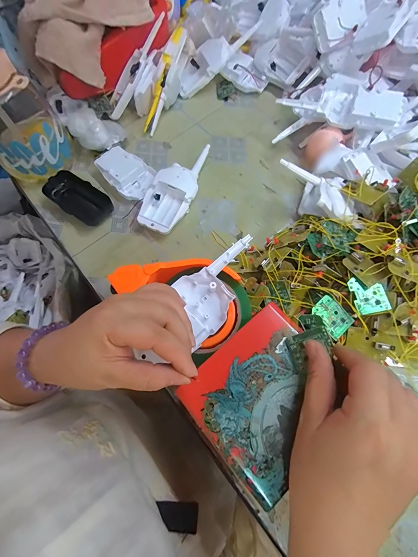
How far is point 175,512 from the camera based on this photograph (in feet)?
0.903

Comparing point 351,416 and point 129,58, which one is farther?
point 129,58

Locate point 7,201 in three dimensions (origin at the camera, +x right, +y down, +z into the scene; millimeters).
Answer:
(-479, -183, 625)

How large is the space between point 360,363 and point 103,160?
430 mm

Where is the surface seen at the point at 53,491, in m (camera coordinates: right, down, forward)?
(-0.117, 0.161, 0.199)

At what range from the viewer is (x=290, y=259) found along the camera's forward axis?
1.056 ft

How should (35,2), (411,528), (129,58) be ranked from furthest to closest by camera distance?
(129,58) > (35,2) > (411,528)

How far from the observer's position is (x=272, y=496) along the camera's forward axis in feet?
0.619

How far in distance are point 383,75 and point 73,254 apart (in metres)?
0.537

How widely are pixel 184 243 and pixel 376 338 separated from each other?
10.32 inches

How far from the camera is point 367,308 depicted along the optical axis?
0.283 metres

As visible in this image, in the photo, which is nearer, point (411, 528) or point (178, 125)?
point (411, 528)

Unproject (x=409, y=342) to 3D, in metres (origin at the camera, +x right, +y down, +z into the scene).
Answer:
(0.225, 0.072, 0.296)

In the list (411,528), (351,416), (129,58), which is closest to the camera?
(351,416)

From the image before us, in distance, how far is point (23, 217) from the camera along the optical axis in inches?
22.64

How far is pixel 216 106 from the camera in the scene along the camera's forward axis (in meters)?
0.472

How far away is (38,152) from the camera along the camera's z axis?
377 millimetres

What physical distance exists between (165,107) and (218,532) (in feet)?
2.013

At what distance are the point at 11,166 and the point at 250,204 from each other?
1.163 ft

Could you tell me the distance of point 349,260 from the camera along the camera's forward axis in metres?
0.304

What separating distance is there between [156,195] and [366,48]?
0.347 m

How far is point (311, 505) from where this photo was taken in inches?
6.20

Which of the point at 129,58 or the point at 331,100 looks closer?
the point at 331,100
